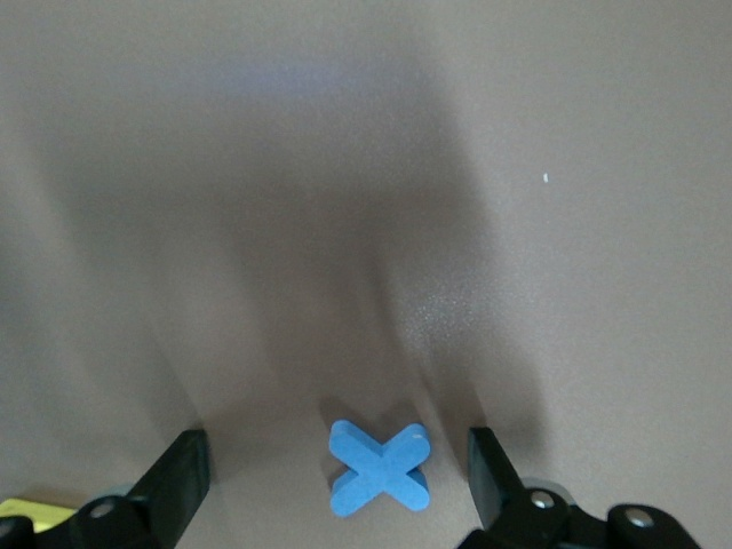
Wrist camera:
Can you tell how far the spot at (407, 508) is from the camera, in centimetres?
Roughly 14.3 centimetres.
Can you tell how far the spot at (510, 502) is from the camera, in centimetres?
Roughly 10.6 centimetres.
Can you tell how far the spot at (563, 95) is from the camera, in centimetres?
Roughly 12.7 centimetres.
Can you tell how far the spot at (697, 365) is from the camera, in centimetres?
Roughly 13.8 centimetres.
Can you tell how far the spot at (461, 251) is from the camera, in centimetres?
Roughly 13.2 centimetres.
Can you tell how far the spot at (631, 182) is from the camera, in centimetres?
Roughly 13.0 centimetres.
